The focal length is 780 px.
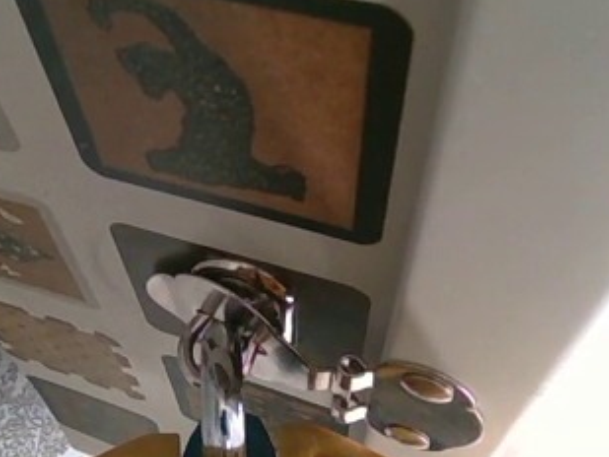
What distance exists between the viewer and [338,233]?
0.07 meters

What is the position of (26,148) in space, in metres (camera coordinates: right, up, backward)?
(-0.030, 0.008, -0.080)

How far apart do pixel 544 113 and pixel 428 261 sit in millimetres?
21

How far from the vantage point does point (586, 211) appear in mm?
60

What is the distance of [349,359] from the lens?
0.09m

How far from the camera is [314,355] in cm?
9.4

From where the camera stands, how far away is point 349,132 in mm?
62

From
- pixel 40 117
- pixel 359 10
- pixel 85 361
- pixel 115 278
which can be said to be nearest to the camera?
pixel 359 10

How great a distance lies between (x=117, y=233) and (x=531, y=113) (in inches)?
2.00

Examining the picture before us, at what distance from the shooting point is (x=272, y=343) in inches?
3.52

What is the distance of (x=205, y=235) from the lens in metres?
0.08

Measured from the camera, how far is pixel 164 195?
0.255 ft

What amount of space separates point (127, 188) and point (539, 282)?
4.0 centimetres

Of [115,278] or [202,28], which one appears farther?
[115,278]

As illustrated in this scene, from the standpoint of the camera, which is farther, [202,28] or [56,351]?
[56,351]

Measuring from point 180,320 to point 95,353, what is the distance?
33mm

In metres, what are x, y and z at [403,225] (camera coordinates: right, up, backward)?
(0.008, 0.000, -0.068)

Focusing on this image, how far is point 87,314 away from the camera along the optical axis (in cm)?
11.4

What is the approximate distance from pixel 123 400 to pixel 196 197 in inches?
3.23

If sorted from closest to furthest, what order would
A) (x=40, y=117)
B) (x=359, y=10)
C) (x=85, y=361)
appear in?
(x=359, y=10)
(x=40, y=117)
(x=85, y=361)

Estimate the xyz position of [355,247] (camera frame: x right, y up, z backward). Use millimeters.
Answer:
(5, -2, -73)

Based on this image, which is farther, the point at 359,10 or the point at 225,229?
the point at 225,229

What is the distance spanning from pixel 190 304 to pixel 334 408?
2.4cm
